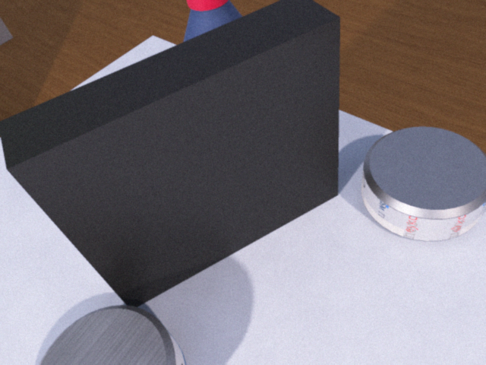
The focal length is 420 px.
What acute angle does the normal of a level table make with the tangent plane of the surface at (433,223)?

1°

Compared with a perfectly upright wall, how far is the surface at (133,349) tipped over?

90°

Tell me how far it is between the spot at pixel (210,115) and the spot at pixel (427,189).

15.6 centimetres

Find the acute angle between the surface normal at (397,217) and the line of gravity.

90°

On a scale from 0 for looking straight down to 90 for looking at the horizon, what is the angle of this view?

41°

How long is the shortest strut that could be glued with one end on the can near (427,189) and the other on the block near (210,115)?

1.7 centimetres

